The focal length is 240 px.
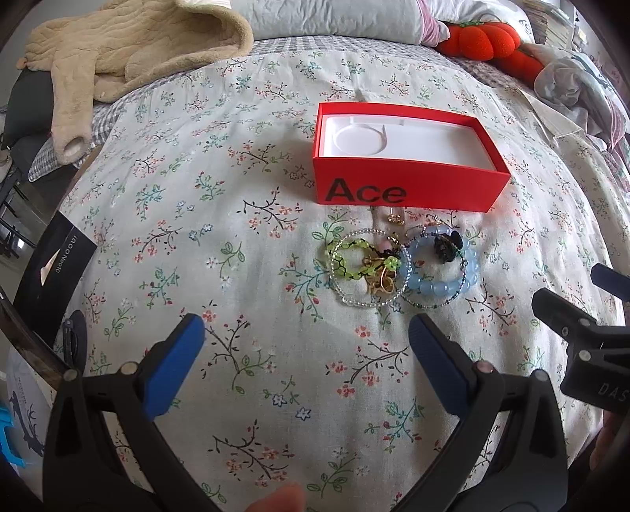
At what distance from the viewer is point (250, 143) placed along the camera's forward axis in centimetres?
27.1

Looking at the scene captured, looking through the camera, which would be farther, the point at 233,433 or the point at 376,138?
the point at 376,138

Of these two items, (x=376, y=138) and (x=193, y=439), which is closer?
(x=193, y=439)

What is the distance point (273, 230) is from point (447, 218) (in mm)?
160

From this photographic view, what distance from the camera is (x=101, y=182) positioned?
27.4 centimetres

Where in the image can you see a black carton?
(51, 271)

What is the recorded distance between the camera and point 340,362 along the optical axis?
0.15 m

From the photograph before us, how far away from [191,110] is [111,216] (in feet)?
0.89

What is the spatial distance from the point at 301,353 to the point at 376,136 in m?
0.20

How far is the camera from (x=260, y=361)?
153mm

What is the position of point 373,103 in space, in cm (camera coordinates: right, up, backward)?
(7.0, 14.5, -20.6)

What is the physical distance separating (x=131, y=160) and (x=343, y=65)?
1.302 ft

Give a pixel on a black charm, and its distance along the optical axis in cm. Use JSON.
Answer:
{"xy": [445, 245], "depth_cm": 16.9}

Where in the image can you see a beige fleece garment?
[117, 51]

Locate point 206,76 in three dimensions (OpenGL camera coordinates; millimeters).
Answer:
(-195, 340, -364)

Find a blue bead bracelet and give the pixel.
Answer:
(440, 285)

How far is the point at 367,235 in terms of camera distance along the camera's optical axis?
202 mm

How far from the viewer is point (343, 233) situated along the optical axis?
203 millimetres

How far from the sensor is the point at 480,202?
0.18 metres

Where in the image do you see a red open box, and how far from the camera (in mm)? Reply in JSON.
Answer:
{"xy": [405, 191], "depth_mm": 191}

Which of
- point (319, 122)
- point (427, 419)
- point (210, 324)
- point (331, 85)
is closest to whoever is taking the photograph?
point (427, 419)

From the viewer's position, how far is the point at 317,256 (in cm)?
19.3

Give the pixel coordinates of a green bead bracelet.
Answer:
(347,258)
